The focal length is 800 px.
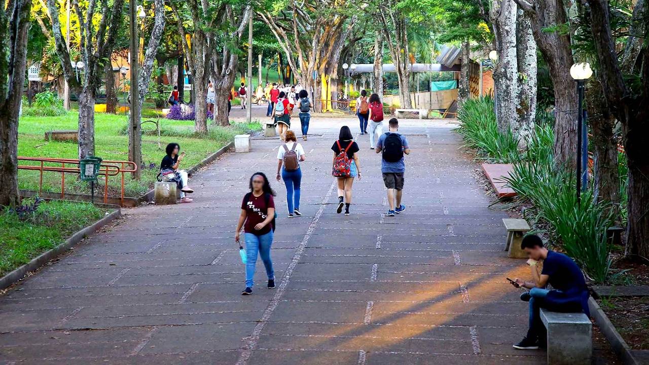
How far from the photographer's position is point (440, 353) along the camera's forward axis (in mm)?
7258

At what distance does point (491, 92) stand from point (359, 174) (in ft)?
63.5

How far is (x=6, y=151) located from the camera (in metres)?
13.1

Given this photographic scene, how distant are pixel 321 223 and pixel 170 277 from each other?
3849 millimetres

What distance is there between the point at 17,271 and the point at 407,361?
19.3 ft

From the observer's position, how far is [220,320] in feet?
27.3

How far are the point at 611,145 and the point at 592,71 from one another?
117 cm

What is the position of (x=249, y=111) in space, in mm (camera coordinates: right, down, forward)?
(-3186, -3035, 33969)

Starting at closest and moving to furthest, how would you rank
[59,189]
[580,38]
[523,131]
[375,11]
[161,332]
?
[161,332] → [580,38] → [59,189] → [523,131] → [375,11]

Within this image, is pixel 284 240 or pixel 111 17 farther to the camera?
pixel 111 17

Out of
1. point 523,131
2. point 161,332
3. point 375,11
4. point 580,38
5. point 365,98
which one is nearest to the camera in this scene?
point 161,332

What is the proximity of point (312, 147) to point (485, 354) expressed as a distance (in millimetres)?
17711

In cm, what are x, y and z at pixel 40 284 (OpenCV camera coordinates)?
(-364, 131, 1024)

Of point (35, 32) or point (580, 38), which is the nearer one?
point (580, 38)

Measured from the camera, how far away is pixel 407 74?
43562mm

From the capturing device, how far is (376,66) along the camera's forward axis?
4544 centimetres

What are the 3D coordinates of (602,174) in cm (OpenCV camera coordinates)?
(405, -12, 1164)

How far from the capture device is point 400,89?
43594 mm

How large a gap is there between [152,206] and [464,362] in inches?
410

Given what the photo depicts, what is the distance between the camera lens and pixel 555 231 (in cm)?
1132

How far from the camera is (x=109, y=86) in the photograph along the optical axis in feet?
140

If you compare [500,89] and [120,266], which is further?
[500,89]

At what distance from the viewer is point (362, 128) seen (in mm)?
27750
